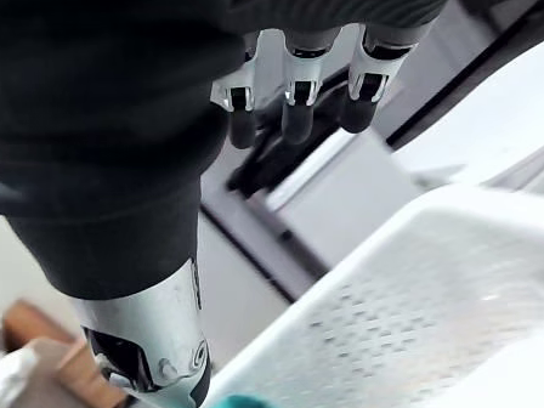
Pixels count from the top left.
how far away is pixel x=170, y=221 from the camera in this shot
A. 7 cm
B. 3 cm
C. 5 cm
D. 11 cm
A.
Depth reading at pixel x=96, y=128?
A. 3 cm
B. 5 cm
B.
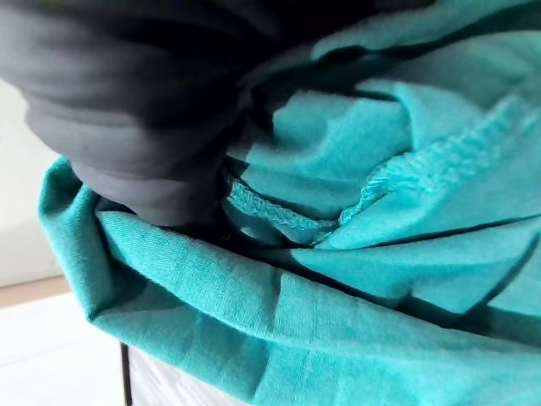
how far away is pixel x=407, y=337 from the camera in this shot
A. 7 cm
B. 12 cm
A.
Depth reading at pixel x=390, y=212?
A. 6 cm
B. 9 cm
A.
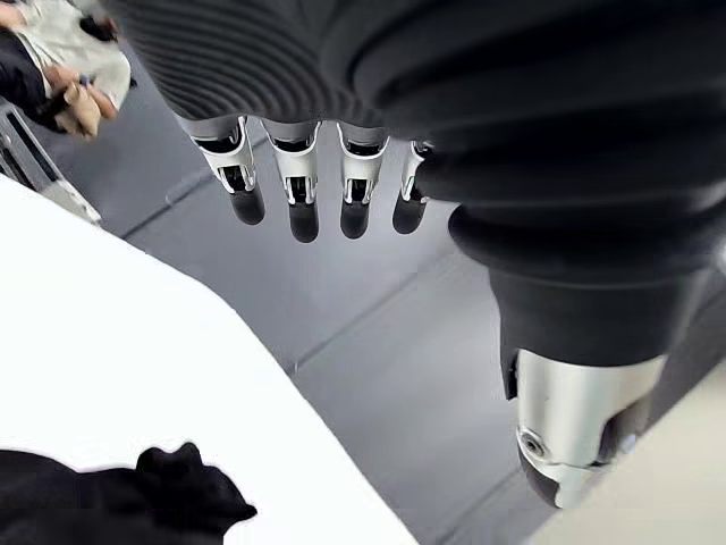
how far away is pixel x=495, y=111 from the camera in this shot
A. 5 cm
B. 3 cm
A.
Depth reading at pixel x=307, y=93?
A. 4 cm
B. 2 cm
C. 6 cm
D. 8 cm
D.
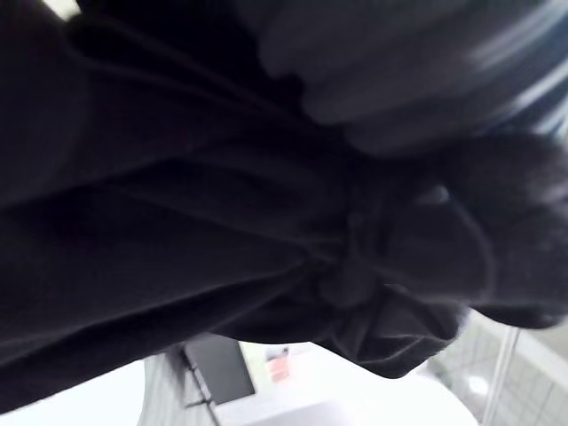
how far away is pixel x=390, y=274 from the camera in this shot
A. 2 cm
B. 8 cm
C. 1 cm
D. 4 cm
B.
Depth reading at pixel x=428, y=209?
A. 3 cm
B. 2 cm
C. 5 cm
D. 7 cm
D.
